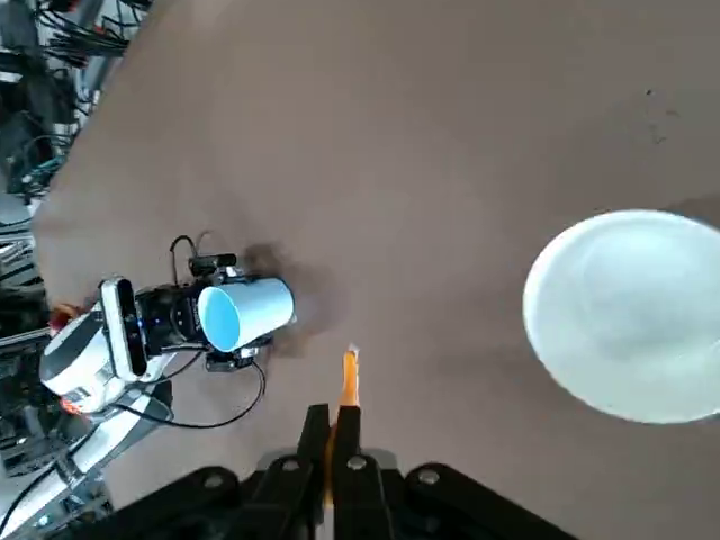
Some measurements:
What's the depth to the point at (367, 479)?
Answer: 4.0 in
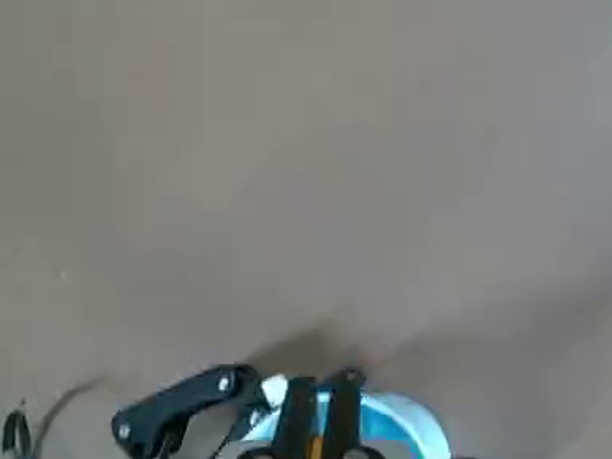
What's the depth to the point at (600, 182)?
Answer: 10.3 in
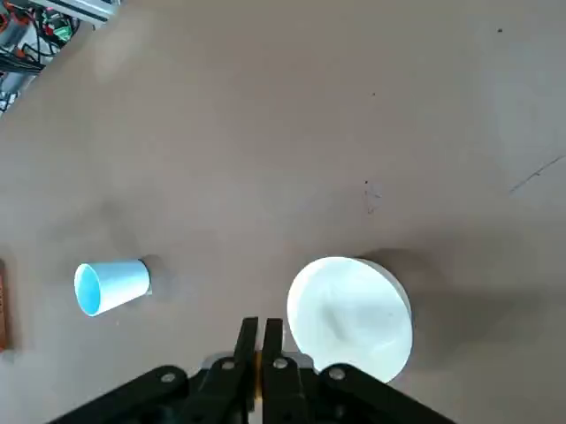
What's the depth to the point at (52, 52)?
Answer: 25.3 in
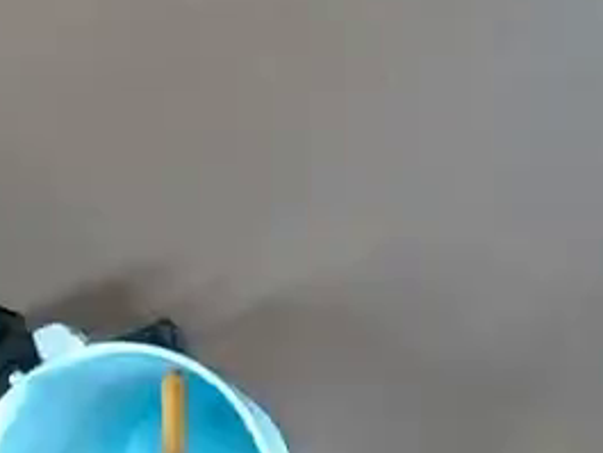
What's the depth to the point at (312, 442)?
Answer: 10.9 in
